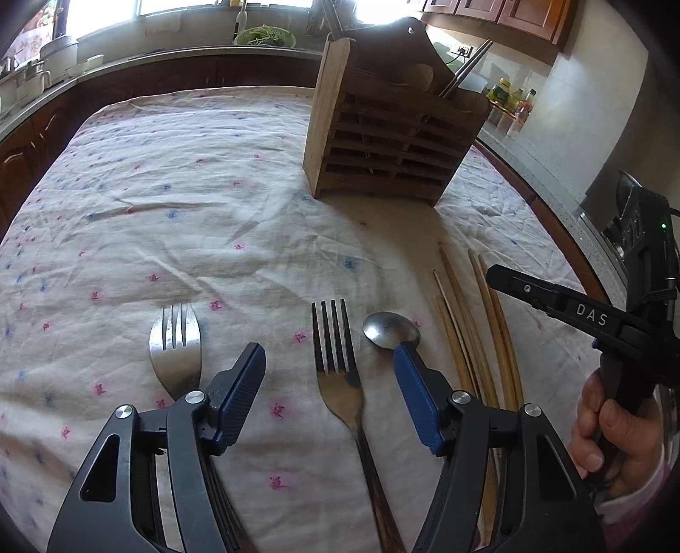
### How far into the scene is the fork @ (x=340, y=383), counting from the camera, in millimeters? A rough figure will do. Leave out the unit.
130

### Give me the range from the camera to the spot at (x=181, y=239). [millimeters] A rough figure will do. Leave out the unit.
158

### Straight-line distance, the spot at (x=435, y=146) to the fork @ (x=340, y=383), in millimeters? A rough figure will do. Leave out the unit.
206

